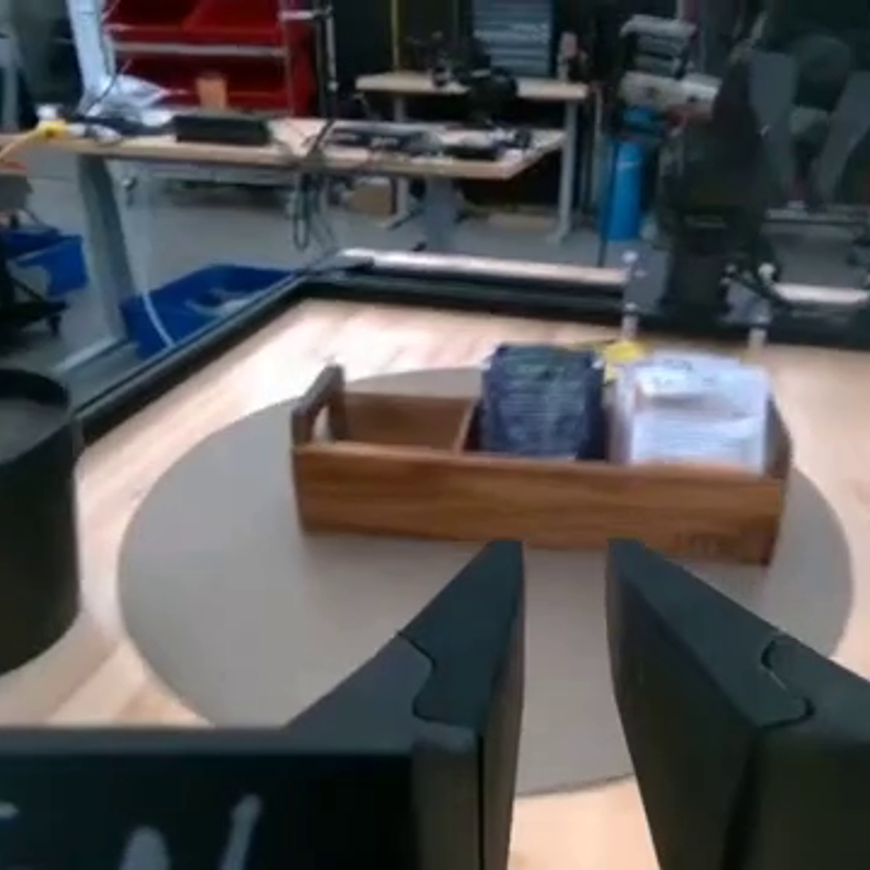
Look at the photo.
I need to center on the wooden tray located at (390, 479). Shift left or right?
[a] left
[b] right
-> a
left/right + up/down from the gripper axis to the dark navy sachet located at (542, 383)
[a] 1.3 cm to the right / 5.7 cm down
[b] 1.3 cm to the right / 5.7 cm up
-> a
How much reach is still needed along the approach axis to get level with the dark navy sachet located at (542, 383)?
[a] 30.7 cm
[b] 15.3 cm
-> a
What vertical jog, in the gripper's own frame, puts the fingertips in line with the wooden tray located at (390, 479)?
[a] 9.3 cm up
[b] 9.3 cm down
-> b
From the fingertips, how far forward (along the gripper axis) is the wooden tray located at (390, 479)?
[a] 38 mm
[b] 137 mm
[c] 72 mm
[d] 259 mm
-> d
